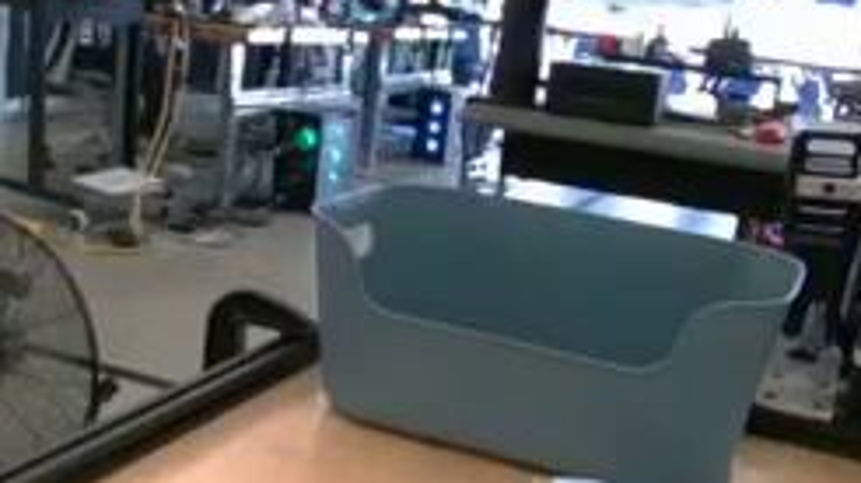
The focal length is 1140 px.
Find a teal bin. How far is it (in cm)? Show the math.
Pixel: (544, 365)
Endpoints: (321, 294), (757, 380)
Apparent size = sqrt((757 - 321)^2 + (380 - 294)^2) = 444 px
Actual size ≈ 24.0 cm
Depth = focal length * actual size / apparent size = 1140 * 24.0 / 444 = 61.6 cm
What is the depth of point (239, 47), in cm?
481.7
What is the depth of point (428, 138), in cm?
583.9
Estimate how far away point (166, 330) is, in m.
3.421
